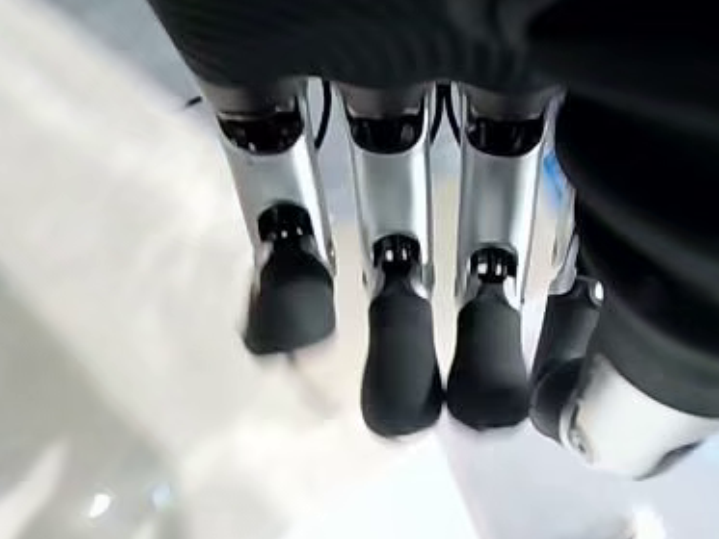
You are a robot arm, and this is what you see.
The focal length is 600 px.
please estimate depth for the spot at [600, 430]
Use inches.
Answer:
3.8
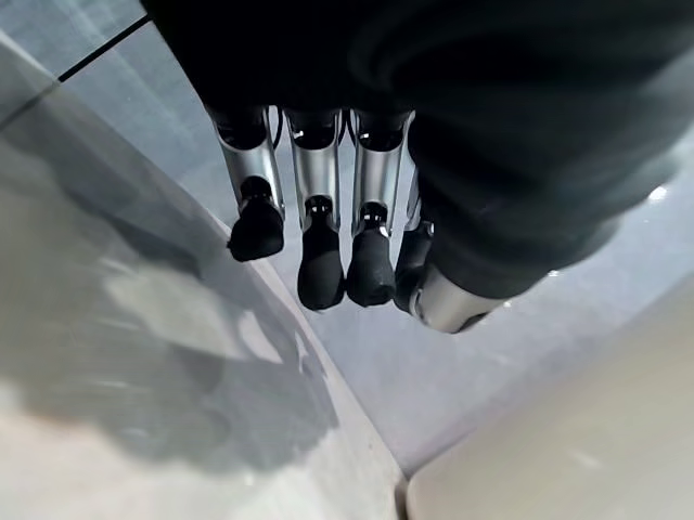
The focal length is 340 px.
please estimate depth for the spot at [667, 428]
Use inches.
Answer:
5.6
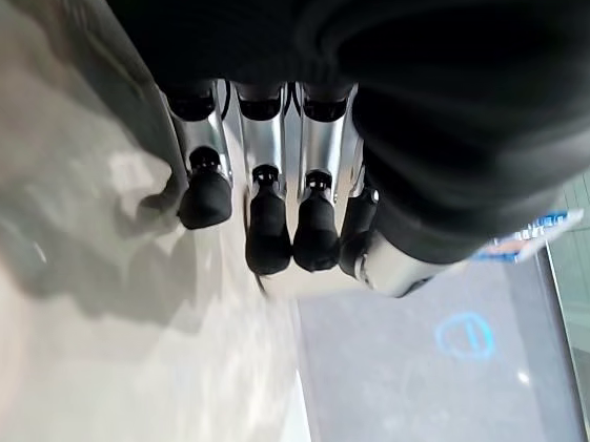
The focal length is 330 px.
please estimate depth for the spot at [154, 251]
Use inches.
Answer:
3.8
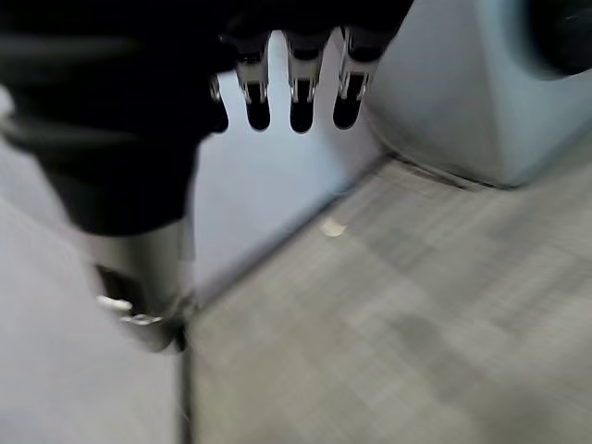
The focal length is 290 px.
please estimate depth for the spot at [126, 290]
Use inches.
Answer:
5.6
